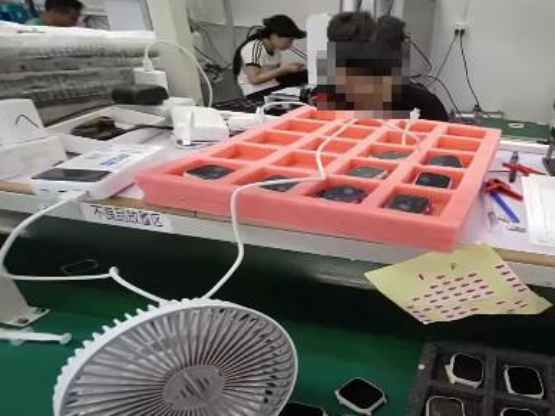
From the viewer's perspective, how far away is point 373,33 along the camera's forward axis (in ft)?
3.208

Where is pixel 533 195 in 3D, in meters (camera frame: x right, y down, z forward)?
(0.285, -0.020, 0.461)

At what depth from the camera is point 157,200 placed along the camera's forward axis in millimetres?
508

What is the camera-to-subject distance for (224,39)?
11.804 ft

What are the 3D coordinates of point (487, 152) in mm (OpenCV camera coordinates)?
(256, -93, 521)

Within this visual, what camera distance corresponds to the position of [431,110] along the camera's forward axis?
1293mm

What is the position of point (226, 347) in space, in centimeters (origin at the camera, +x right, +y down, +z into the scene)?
(-3.6, 14.7, 38.6)

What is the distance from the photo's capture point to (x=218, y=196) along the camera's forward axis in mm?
471

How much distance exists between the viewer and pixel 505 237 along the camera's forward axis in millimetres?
385

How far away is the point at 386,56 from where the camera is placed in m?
0.956

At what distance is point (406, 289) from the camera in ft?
1.465

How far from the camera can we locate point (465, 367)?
0.470 m
